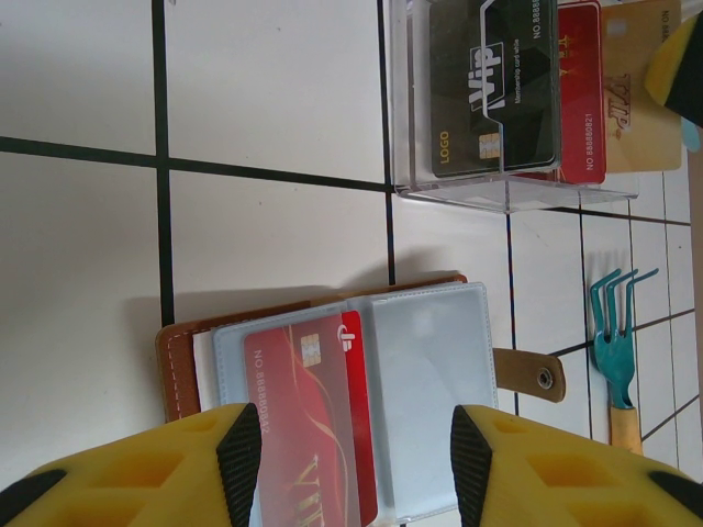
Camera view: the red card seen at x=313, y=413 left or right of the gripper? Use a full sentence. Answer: To grasp the red card seen at x=313, y=413, the jaws have to slide left.
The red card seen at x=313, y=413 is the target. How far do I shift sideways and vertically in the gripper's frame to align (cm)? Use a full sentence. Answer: The sideways and vertical offset from the gripper's axis to the red card seen at x=313, y=413 is 1.4 centimeters left and 4.2 centimeters down.
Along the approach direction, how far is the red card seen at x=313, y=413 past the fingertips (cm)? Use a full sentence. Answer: The forward distance from the fingertips along the approach axis to the red card seen at x=313, y=413 is 4.5 centimeters.
